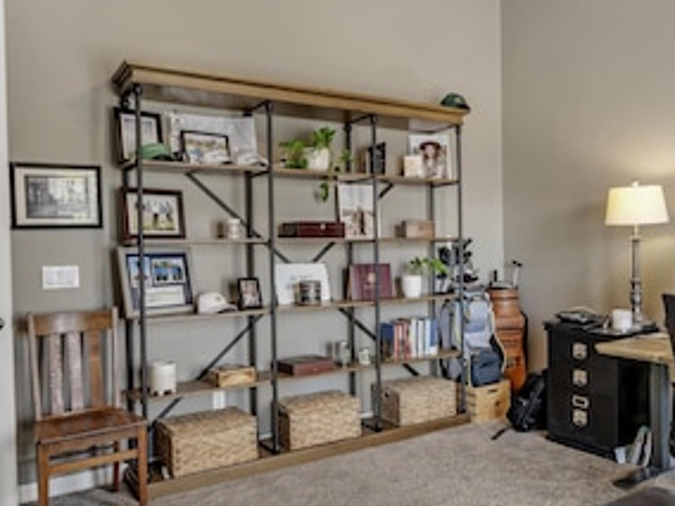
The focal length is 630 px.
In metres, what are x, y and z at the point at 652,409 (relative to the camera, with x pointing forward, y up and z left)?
(3.29, -0.87, -1.76)

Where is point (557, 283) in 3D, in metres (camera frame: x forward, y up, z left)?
(4.59, -0.23, -1.69)

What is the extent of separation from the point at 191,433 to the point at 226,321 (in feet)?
2.40

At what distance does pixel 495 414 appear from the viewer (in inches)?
175

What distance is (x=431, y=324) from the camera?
4.42 metres

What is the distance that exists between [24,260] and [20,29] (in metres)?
1.18

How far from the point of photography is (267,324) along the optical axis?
406 cm

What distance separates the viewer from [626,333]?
357 cm

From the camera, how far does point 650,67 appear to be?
12.7 ft

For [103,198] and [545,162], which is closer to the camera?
[103,198]

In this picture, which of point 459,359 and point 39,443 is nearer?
point 39,443

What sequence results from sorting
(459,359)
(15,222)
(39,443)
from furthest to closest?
(459,359) → (15,222) → (39,443)

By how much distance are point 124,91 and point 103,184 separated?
1.70 ft

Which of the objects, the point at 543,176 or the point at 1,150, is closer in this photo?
the point at 1,150

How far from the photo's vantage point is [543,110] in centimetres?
469

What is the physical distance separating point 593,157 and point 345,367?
2.27 metres

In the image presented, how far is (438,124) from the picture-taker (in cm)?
443

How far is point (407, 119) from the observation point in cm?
429

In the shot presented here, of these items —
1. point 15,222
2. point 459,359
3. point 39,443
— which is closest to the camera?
point 39,443

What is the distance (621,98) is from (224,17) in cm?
264

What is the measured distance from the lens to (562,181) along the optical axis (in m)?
4.54

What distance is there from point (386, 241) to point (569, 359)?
1.45 m

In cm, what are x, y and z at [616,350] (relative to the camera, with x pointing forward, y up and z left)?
(323, -53, -152)
